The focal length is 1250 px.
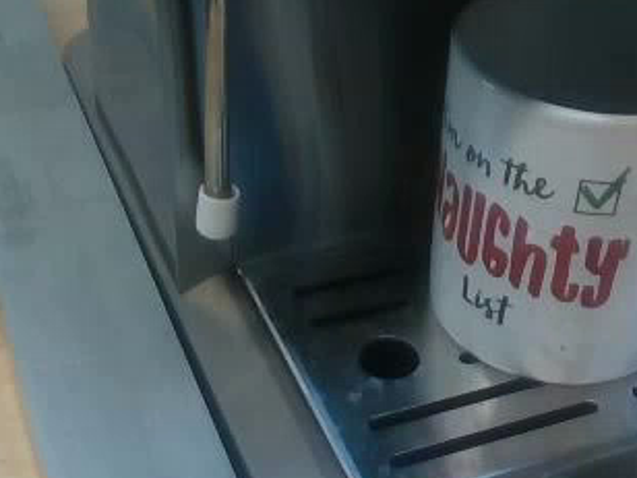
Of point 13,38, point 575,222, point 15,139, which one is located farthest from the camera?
point 13,38

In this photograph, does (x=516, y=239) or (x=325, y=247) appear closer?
(x=516, y=239)

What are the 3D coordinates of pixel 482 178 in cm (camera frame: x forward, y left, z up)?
(33.9, -4.4, 1.6)

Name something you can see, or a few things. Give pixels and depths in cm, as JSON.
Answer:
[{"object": "mug", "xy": [582, 216], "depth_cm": 33.1}, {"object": "aluminium bar", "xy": [65, 317], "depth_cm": 39.8}, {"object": "steam wand", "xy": [214, 92], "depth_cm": 36.3}, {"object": "slotted drip tray", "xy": [522, 423], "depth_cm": 35.5}]

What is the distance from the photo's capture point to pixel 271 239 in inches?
16.08

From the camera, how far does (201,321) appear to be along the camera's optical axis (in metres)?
0.394

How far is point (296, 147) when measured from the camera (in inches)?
15.39

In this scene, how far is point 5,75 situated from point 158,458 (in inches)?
8.84

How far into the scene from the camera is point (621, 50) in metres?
0.338

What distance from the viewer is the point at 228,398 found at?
0.368 meters

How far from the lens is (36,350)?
1.265 ft

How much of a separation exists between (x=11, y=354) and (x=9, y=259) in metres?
0.044

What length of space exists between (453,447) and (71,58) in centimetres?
26.0

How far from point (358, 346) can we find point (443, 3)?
105 mm

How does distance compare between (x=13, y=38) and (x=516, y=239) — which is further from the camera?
(x=13, y=38)

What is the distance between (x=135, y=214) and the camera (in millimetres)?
442

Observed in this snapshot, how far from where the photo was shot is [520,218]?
1.108 feet

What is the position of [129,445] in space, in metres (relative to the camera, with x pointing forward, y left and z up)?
(0.353, 0.054, -0.059)
